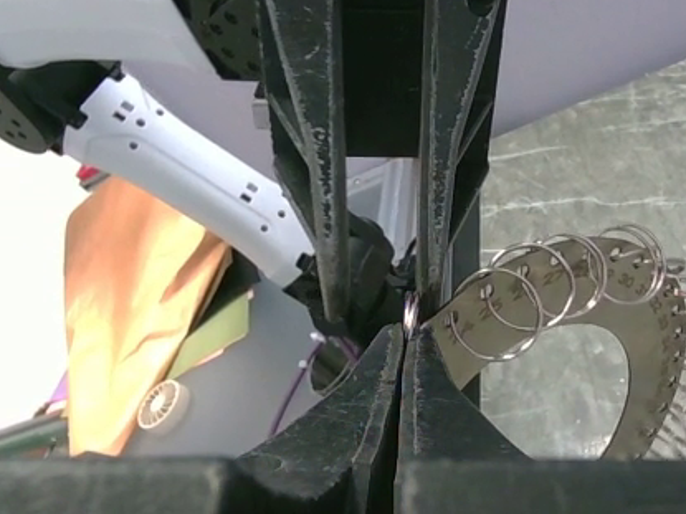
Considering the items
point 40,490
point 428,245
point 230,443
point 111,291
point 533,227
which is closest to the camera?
point 40,490

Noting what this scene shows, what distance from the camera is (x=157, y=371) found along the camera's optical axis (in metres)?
0.822

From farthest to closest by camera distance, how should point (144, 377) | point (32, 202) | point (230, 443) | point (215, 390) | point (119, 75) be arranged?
1. point (32, 202)
2. point (144, 377)
3. point (215, 390)
4. point (230, 443)
5. point (119, 75)

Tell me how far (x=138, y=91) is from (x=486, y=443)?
47.1 centimetres

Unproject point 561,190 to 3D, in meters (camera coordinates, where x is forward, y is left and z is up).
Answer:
(0.624, -0.216, 0.066)

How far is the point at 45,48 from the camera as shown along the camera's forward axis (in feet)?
1.334

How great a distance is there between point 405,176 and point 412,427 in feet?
2.374

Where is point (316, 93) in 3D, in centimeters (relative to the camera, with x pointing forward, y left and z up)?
(16.1, 0.6, 4.0)

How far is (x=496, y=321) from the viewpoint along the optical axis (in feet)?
0.527

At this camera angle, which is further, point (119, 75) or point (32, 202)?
point (32, 202)

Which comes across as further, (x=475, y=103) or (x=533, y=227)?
(x=533, y=227)

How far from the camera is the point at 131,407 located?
79.8 centimetres

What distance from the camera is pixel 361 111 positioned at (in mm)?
212

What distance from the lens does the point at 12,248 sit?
1.556 metres

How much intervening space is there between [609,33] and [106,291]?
0.719 m

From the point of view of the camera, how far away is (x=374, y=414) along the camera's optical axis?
0.306 feet

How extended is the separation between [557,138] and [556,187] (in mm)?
79

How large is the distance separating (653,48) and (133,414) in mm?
719

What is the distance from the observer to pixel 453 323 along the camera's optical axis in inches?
6.25

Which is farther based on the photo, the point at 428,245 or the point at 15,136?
the point at 15,136

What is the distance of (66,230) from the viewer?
1041 mm

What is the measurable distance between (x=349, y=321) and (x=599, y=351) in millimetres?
201

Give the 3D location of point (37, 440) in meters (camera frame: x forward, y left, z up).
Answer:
(0.885, 0.389, -0.236)
